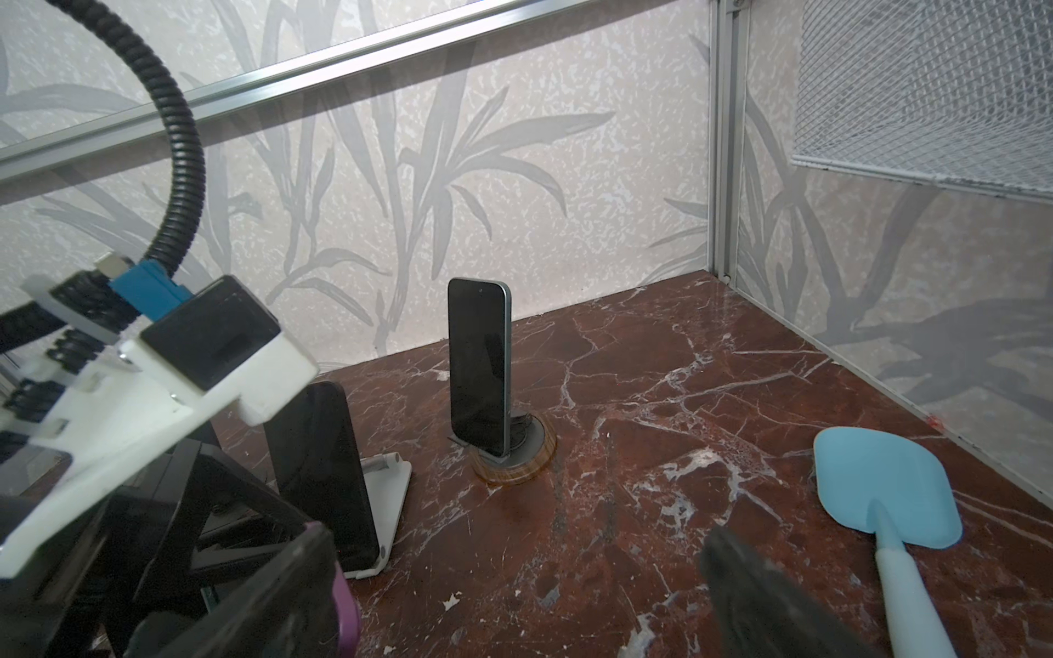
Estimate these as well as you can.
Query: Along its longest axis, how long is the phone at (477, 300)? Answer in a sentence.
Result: In real life, the phone at (477, 300) is about 5.7in long.
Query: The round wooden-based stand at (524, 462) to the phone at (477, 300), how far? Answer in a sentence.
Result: Between the round wooden-based stand at (524, 462) and the phone at (477, 300), the distance is 6.2in.
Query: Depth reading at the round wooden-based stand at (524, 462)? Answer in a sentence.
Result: Measured from the camera, the round wooden-based stand at (524, 462) is 14.2in away.
